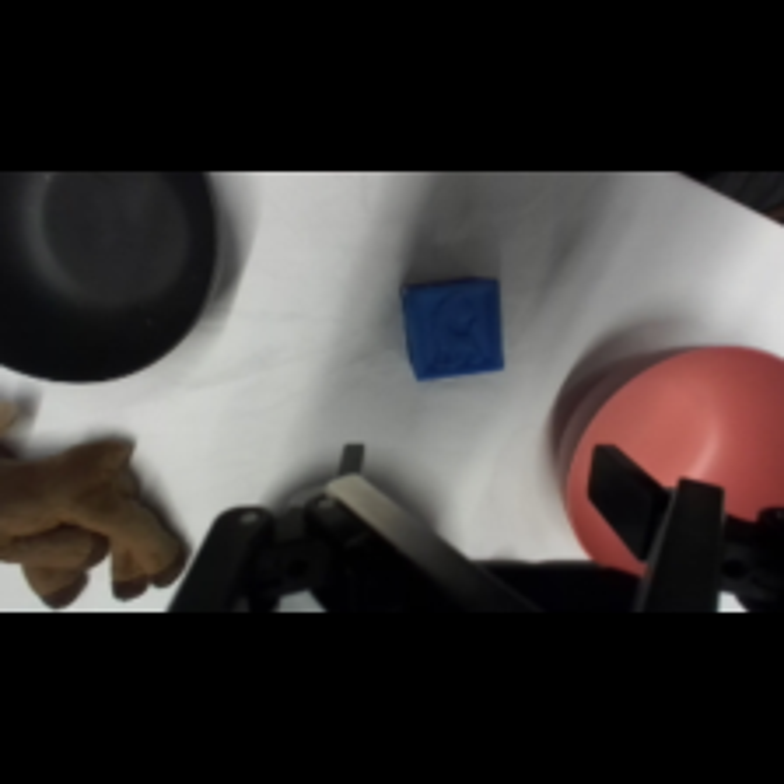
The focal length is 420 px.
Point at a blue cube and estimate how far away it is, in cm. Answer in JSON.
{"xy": [453, 327], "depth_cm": 25.5}
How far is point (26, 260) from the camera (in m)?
0.274
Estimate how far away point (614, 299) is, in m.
0.303
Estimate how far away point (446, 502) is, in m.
0.338
